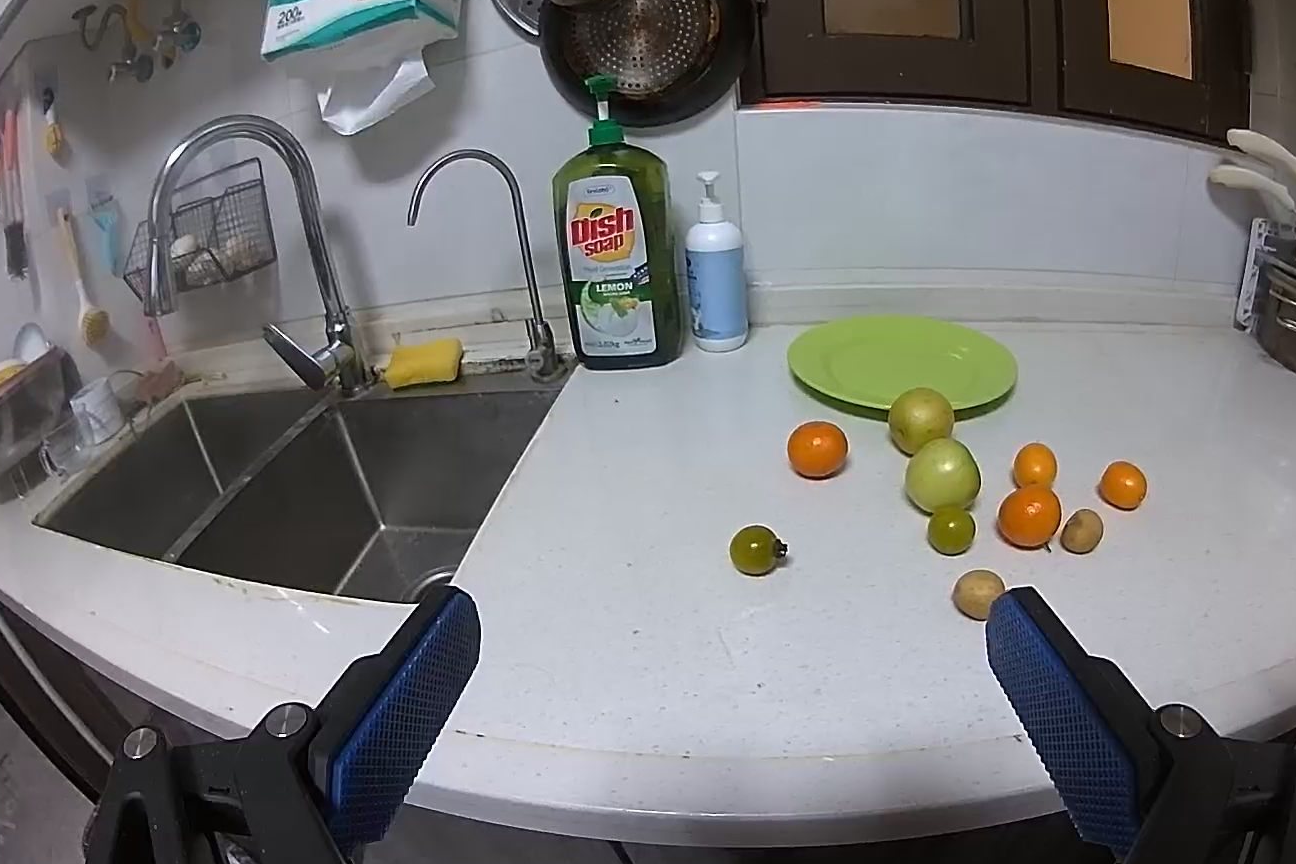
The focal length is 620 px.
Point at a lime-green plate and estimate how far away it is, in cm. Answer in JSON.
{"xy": [865, 362], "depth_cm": 59.5}
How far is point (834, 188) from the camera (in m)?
0.652
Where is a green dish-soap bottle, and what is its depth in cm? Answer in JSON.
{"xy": [609, 195], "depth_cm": 53.8}
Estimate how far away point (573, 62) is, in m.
0.552
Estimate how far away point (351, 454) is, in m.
0.683
